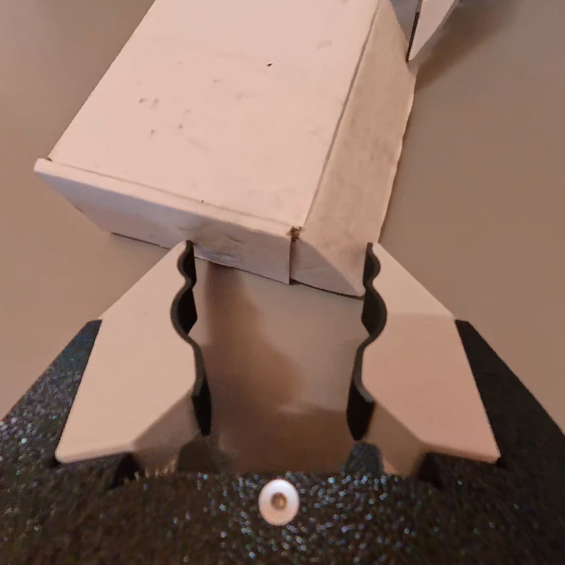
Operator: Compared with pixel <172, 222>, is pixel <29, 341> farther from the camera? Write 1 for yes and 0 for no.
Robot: 1
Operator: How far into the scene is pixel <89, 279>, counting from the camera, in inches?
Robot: Around 6.6 inches.
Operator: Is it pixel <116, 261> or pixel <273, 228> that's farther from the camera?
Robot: Pixel <116, 261>.
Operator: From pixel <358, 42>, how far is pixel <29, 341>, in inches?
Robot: Around 8.2 inches.
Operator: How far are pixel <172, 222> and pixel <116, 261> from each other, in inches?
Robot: Around 2.2 inches.
